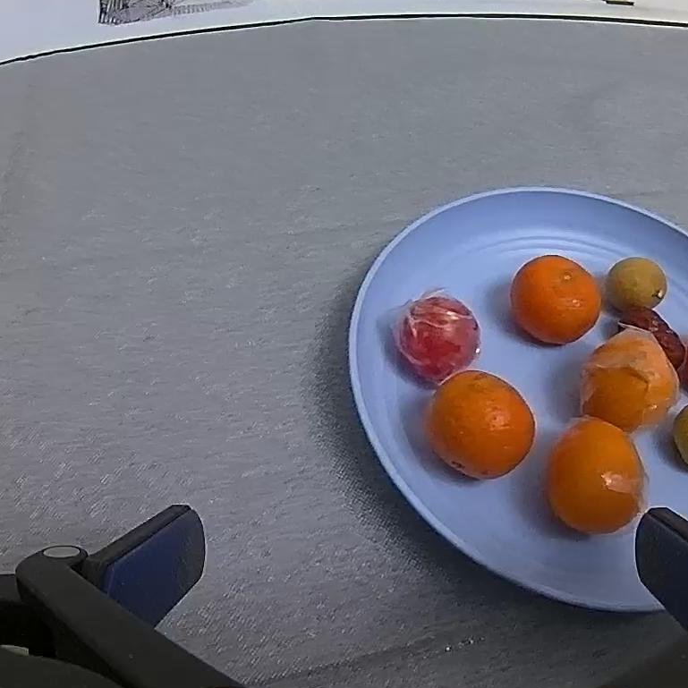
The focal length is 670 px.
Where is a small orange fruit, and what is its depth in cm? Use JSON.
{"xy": [595, 479], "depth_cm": 21.5}
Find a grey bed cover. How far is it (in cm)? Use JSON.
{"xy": [38, 301], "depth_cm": 25.6}
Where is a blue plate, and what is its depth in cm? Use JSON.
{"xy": [466, 249], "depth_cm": 29.6}
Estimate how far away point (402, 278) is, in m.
0.274
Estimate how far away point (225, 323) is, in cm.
26.6
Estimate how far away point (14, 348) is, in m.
0.241
